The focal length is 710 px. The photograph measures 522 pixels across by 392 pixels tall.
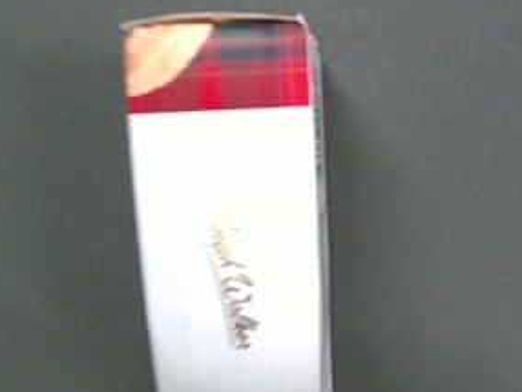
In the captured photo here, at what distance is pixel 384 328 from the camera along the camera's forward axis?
0.244 m

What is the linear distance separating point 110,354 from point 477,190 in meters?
0.139

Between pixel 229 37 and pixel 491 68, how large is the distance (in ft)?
0.392

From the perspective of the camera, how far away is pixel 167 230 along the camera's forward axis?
150 mm

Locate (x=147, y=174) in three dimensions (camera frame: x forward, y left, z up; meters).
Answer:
(0.150, 0.023, 0.004)

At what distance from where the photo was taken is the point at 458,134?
0.234 m

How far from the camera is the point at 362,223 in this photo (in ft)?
0.792

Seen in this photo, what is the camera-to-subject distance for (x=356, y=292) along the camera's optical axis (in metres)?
0.244

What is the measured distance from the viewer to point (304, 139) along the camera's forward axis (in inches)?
5.77

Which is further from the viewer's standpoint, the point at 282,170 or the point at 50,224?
the point at 50,224

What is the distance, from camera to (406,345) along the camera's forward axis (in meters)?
0.244

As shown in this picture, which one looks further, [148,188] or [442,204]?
[442,204]

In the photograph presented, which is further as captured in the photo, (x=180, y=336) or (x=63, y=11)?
(x=63, y=11)

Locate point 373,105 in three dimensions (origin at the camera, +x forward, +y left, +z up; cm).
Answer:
(23.7, -3.8, 3.1)

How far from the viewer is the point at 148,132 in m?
0.149

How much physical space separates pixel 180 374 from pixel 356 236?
0.341ft

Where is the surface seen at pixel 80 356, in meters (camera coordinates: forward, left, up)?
(0.258, 0.061, -0.056)

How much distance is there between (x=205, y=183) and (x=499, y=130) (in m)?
0.126

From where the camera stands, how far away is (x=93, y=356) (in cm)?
25.7

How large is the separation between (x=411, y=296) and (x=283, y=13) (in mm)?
106

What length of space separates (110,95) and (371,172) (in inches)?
3.59
